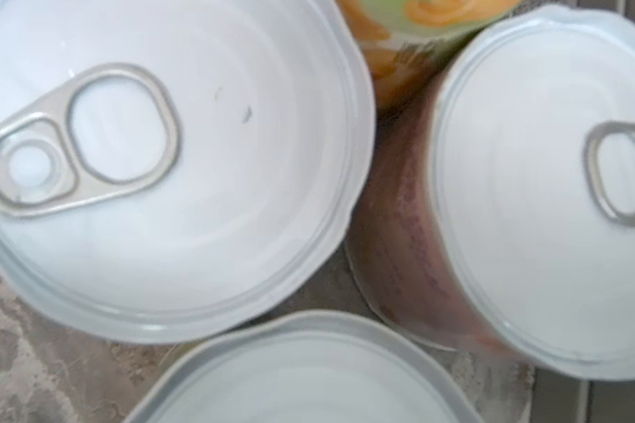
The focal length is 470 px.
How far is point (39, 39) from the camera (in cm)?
8.2
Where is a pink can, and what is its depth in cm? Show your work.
Location: (545, 232)
Edges: (518, 358), (591, 11)
Size in pixels = √((591 - 518)² + (358 - 11)²) = 355 px
Real size ≈ 7.3 cm
Depth = focal length · real size / size in pixels = 470 · 7.3 / 355 = 9.7 cm
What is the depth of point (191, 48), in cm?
8.7
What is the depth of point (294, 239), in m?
0.087
